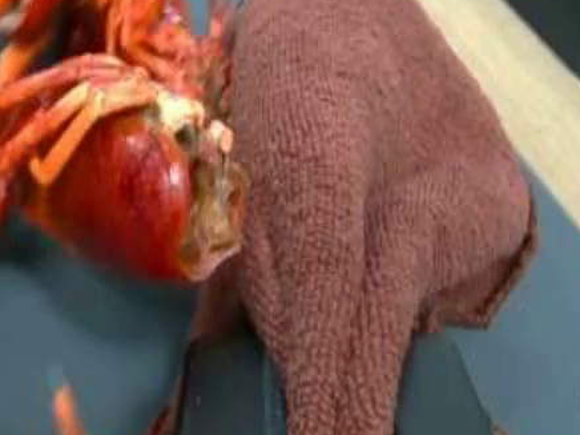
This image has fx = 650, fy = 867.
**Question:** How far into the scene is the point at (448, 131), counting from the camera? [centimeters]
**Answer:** 14.5 centimeters

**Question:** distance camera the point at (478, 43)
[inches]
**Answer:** 15.0 inches

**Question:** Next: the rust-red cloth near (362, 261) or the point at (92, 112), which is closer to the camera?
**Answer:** The rust-red cloth near (362, 261)

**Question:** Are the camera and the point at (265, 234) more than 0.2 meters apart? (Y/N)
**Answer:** N

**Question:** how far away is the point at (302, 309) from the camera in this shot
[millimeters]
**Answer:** 108 millimeters

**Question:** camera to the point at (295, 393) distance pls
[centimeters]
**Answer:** 10.2 centimeters

